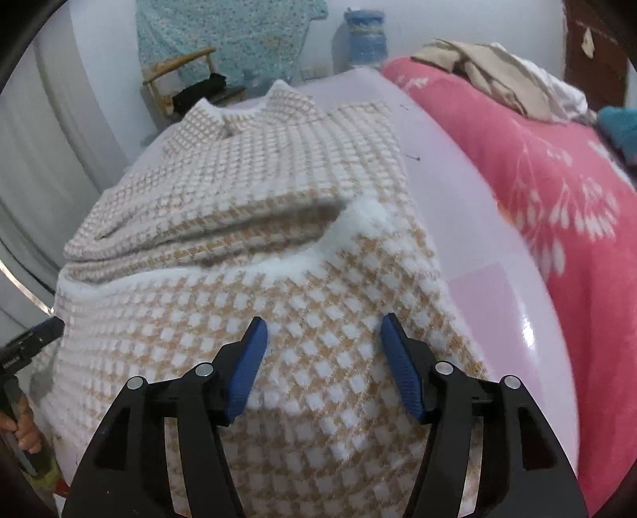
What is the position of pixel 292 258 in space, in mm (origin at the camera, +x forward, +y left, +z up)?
(150, 20, 3)

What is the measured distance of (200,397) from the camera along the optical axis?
6.0cm

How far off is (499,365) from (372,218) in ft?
0.332

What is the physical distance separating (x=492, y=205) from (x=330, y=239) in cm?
12.7

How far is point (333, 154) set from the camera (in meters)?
0.177

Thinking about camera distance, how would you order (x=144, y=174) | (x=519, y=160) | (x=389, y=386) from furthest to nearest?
(x=144, y=174), (x=519, y=160), (x=389, y=386)

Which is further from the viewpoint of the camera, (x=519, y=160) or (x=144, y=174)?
(x=144, y=174)

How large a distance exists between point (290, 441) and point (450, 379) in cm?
7.5

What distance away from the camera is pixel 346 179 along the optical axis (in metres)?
0.151

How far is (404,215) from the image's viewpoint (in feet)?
0.436

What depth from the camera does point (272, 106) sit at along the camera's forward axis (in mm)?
282

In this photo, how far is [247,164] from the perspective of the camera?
0.681 ft

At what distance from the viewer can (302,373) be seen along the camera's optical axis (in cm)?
10.7

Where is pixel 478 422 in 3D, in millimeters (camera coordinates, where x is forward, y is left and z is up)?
(60, -54, -56)

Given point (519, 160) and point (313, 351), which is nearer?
point (313, 351)

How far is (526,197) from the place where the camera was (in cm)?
14.6

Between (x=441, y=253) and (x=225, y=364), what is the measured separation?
0.402 feet

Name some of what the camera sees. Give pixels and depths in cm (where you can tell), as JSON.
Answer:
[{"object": "beige-and-white checked coat", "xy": [247, 255], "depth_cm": 16.0}, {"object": "pink blanket", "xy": [557, 199]}]
